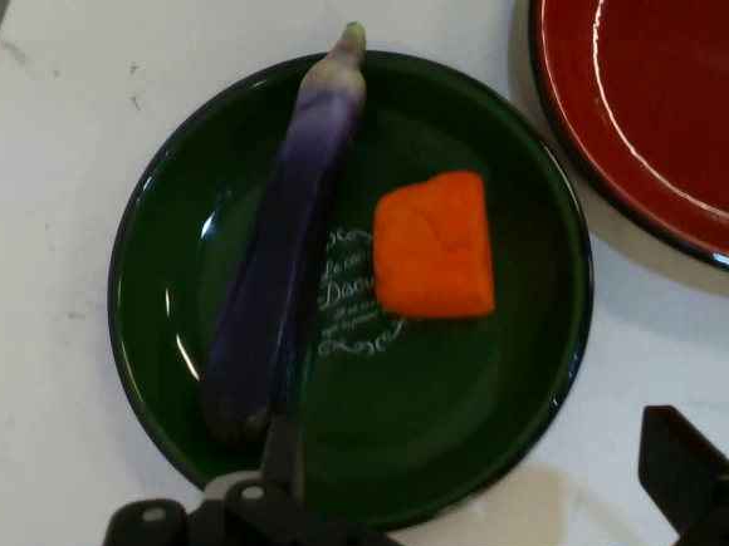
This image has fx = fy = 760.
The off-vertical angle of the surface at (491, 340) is 85 degrees.
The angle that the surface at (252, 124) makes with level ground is 59 degrees.
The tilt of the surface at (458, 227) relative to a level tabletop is 4 degrees.
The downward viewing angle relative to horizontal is 75 degrees.
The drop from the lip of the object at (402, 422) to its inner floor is 3.1 centimetres.
